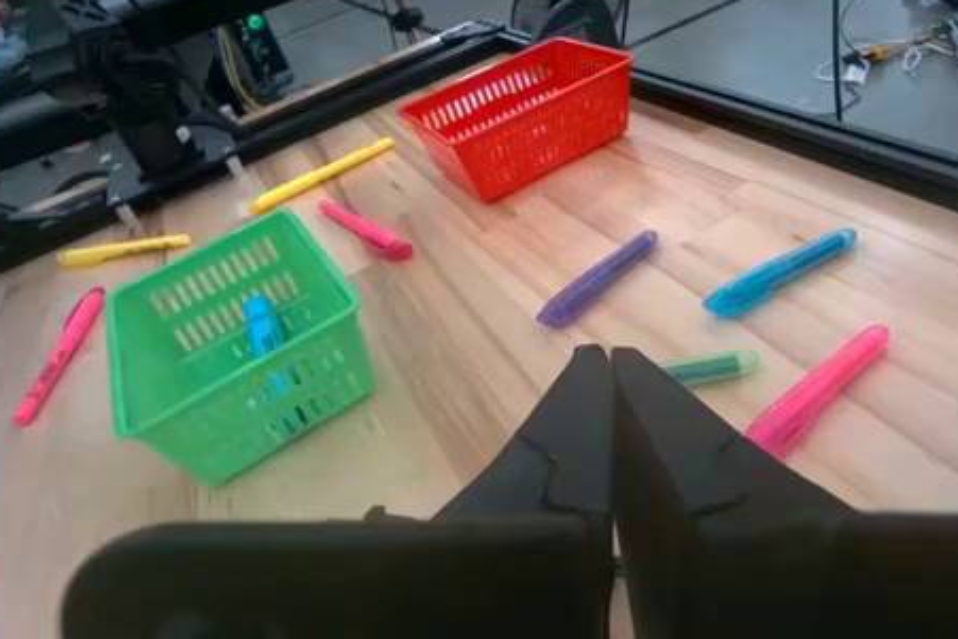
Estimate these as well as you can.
Will moving the gripper forward by 5 inches overshoot the purple marker at column 563, row 308 at the fingertips? (yes/no)
Answer: no
In the camera view, which horizontal direction from the gripper is the pink marker at column 782, row 425 in?
Answer: right
I'm trying to figure out the layout here. Is the purple marker at column 563, row 308 on the left or the right of the pink marker at column 782, row 425 in the photo?
Answer: left
Should the gripper move up or down in the image if it needs to get closer to the pink marker at column 782, row 425?
Answer: down
